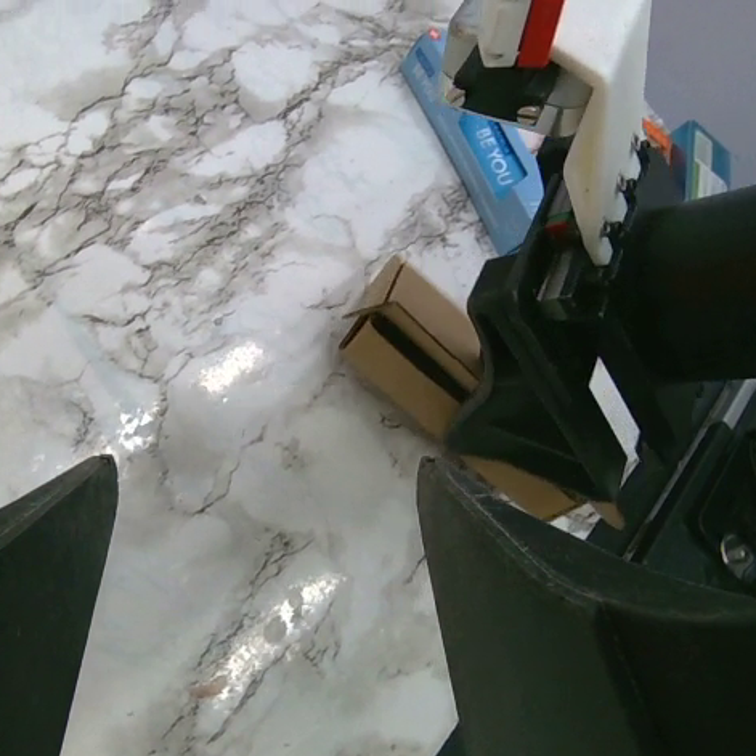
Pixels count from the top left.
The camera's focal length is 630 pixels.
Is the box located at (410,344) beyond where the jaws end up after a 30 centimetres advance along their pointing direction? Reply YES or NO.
NO
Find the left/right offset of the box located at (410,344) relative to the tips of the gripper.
right: 5.9 centimetres
